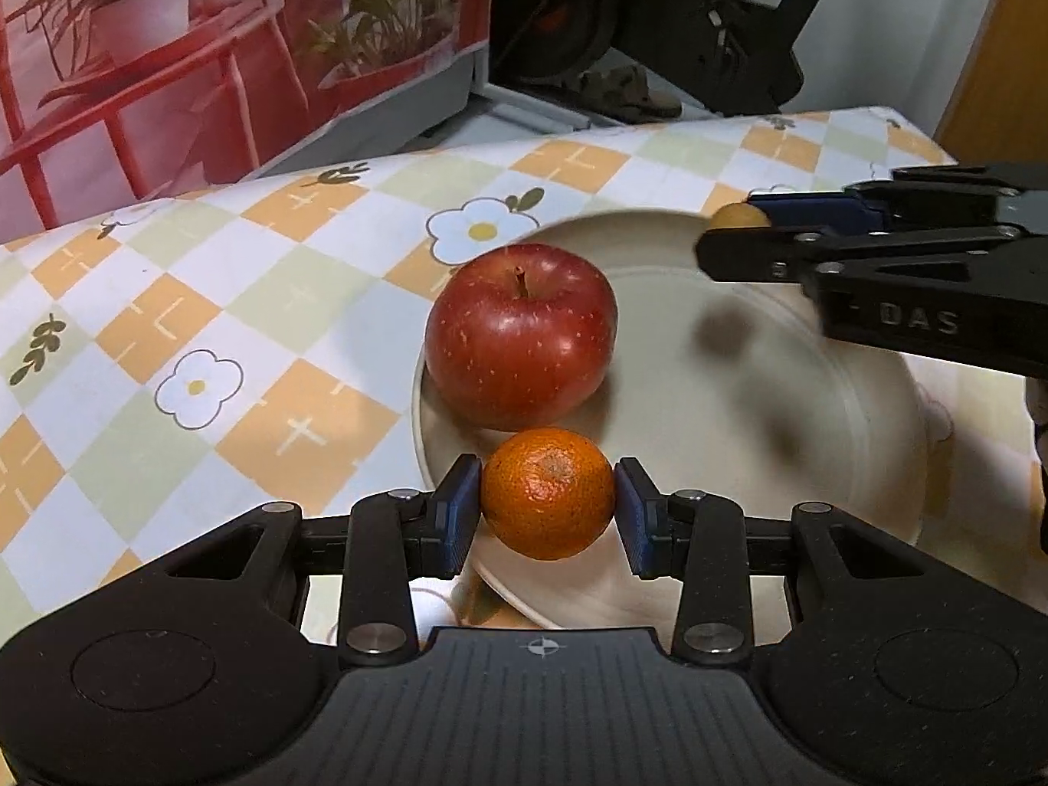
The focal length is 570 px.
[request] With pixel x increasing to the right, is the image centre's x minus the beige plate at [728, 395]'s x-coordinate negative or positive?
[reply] negative
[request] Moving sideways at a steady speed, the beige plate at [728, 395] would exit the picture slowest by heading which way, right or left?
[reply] left
